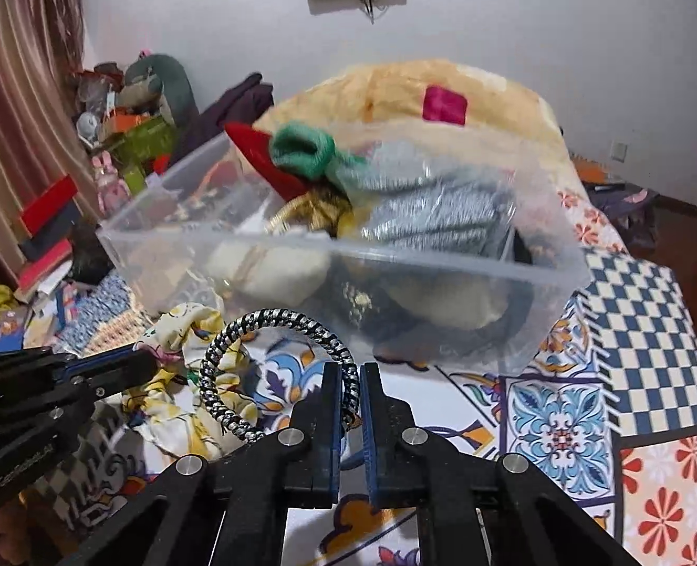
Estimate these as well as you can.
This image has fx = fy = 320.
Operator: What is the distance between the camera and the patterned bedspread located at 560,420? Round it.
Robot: 13 centimeters
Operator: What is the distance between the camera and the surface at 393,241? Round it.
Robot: 14 centimeters
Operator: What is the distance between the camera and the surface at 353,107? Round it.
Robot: 58 centimeters
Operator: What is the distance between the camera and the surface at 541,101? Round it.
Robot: 55 centimeters
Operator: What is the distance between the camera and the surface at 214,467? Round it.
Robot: 6 centimeters
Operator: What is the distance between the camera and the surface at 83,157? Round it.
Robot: 122 centimeters
